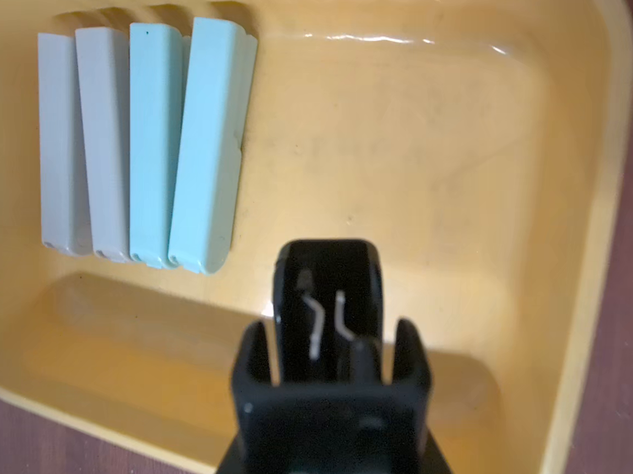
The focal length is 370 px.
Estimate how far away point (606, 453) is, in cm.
21.4
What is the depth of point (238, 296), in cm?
25.5
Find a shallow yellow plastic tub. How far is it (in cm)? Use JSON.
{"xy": [441, 97], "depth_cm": 20.8}
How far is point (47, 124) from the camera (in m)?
0.24
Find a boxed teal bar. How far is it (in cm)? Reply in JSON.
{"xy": [221, 44], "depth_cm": 20.2}
